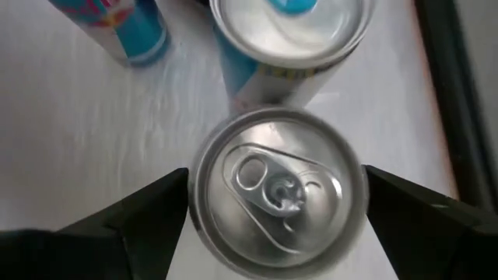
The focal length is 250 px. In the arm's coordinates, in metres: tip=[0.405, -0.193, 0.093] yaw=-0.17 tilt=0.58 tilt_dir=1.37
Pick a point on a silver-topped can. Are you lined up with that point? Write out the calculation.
Silver-topped can: at (278, 187)
Going straight down, the gripper lands at: (272, 181)
Gap right in the image: about 0.000 m
Gap up in the image: about -0.003 m
Image right, in the arm's axes = (cos(yaw), sin(yaw)) = (cos(-0.17), sin(-0.17)) = (0.986, -0.169)
Image up, in the arm's axes = (-sin(yaw), cos(yaw)) = (0.169, 0.986)
Move = gap right * image right + gap up * image up = 0.000 * (0.986, -0.169) + (-0.003) * (0.169, 0.986) = (-0.001, -0.003) m
Target = tip + move = (0.405, -0.193) + (-0.001, -0.003) = (0.404, -0.196) m
Length of the move = sqrt((-0.001)^2 + (-0.003)^2) = 0.003 m
Lined up (within 0.02 m)? 0.003 < 0.02, so yes
